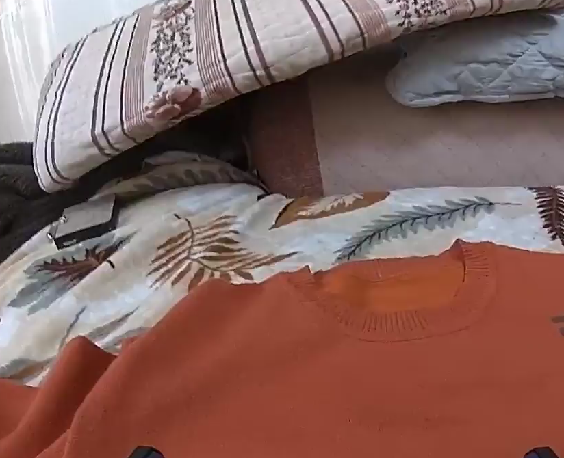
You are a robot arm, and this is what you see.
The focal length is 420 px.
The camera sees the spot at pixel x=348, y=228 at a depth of 18 in.
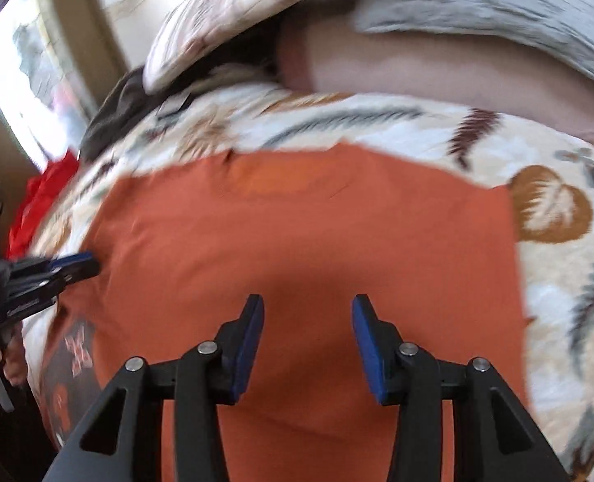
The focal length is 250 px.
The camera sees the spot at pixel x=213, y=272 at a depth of 7 in.
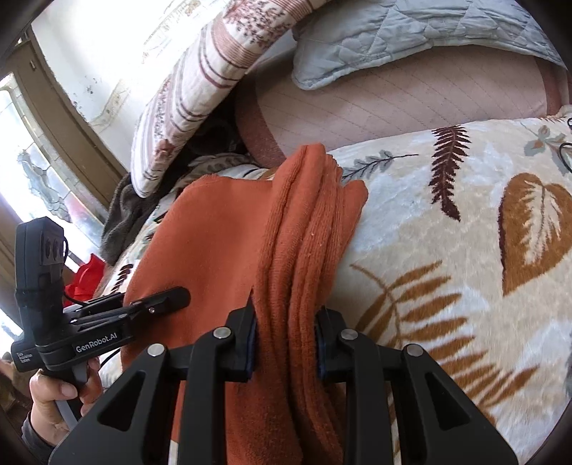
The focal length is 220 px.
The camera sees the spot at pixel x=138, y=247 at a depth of 19 in.
